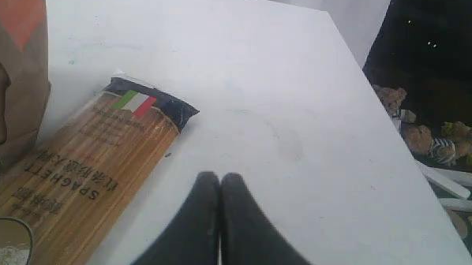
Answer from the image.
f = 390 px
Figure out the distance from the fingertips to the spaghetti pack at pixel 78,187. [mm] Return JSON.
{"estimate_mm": 180}
